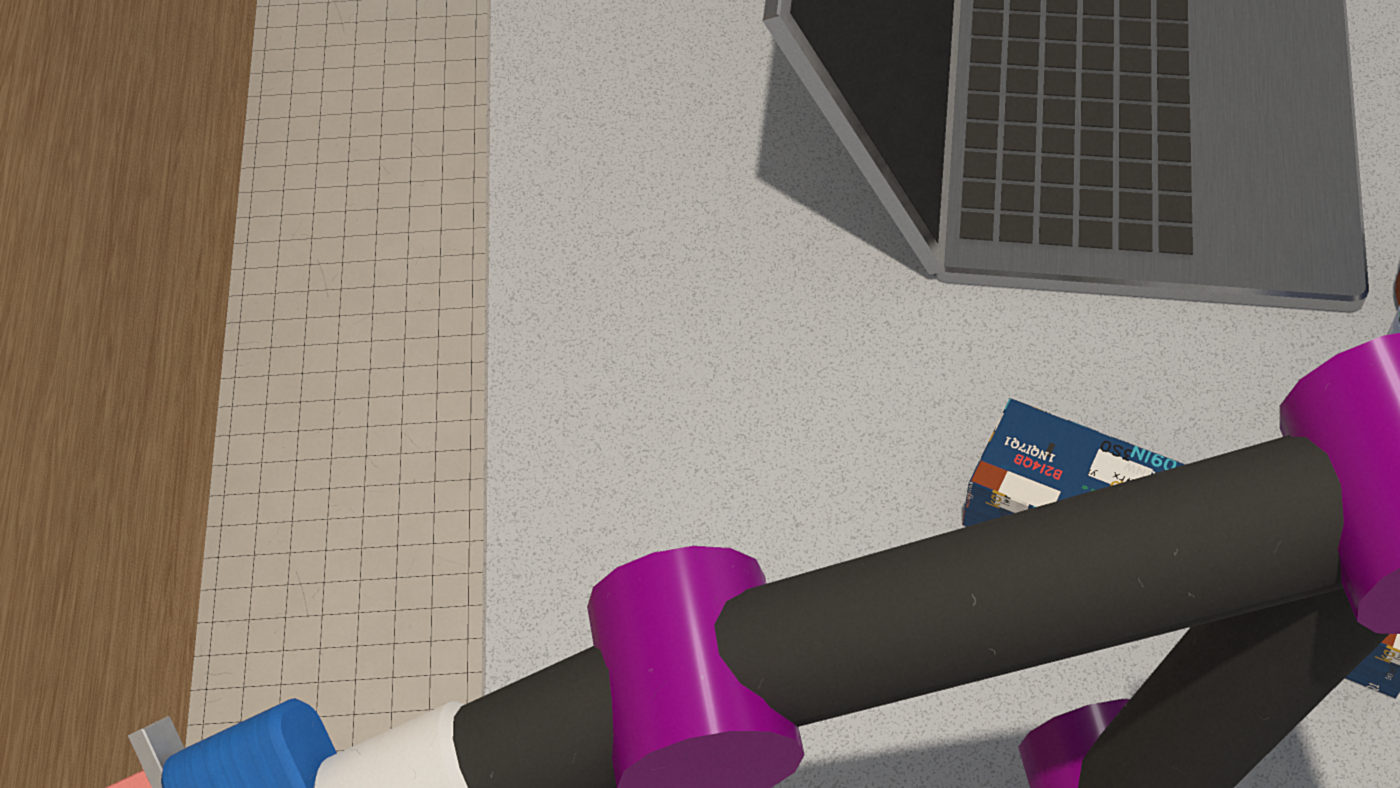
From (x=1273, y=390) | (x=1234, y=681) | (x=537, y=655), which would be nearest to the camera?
(x=1234, y=681)

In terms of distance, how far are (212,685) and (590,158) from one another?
2.529ft

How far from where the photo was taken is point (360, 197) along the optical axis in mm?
1865

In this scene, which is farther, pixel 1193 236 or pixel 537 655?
pixel 1193 236

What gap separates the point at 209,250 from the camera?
1.75 m

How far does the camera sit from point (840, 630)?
0.54 meters

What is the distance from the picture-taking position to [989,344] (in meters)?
0.93

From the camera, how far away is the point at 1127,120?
3.235 feet

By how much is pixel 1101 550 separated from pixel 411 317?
1327 mm

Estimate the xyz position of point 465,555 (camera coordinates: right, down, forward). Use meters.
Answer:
(-0.197, 0.136, 1.652)

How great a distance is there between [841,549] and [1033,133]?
0.25 metres

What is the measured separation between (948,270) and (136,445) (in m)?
0.78

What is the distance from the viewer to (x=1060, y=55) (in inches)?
39.80

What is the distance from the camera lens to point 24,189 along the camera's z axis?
127.4 cm

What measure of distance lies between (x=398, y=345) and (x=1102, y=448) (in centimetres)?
102.2

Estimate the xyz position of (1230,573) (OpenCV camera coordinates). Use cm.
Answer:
(13.6, 4.6, 50.6)

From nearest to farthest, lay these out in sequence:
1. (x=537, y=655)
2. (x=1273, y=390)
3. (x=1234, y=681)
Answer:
1. (x=1234, y=681)
2. (x=537, y=655)
3. (x=1273, y=390)

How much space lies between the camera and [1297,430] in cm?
51.3

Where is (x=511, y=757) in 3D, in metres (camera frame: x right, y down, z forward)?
(-0.055, 0.106, 0.571)

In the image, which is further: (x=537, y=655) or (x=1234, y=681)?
(x=537, y=655)

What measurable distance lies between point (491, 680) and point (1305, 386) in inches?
17.20

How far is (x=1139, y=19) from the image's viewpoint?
1024mm
